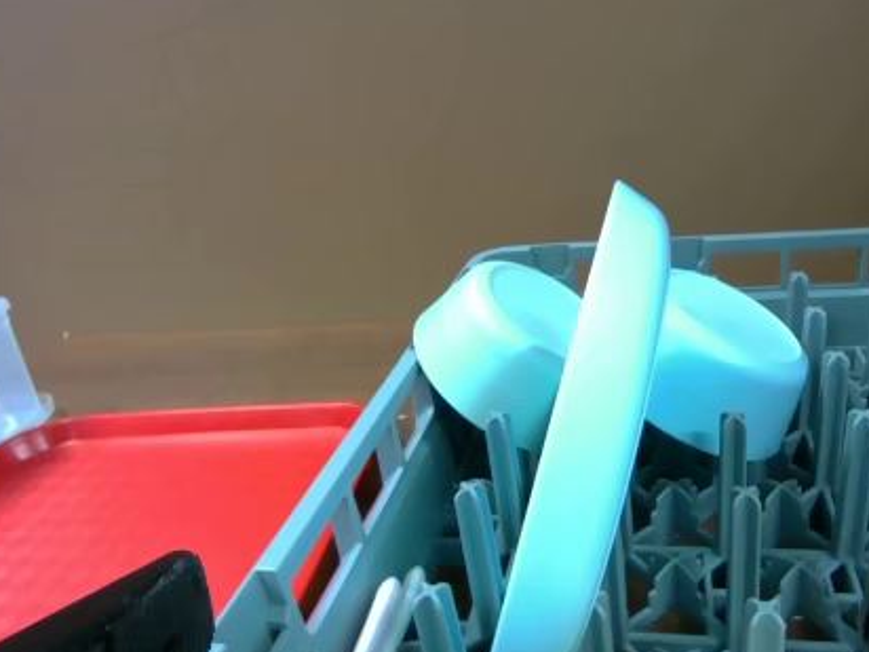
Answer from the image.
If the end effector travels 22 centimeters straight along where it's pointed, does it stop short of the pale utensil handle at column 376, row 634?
no

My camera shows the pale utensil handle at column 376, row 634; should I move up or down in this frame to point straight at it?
Nudge it down.

